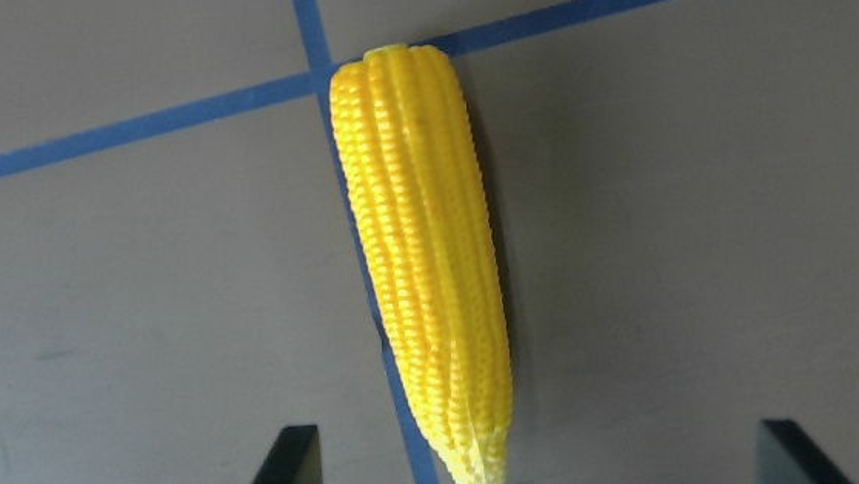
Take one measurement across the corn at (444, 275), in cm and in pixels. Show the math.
Actual size ≈ 4.8 cm
Opposite edges: (374, 291), (494, 264)
Size in pixels = √((494 - 374)² + (291 - 264)²) = 123 px
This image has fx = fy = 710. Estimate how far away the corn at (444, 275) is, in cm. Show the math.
Distance from the camera = focal length × actual size / size in pixels = 710 × 4.8 / 123 = 27.7 cm
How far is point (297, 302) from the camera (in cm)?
31.3
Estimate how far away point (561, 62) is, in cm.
29.9
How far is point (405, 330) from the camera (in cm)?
27.1
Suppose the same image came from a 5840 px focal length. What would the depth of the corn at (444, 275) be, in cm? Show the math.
Distance from the camera = focal length × actual size / size in pixels = 5840 × 4.8 / 123 = 227.9 cm
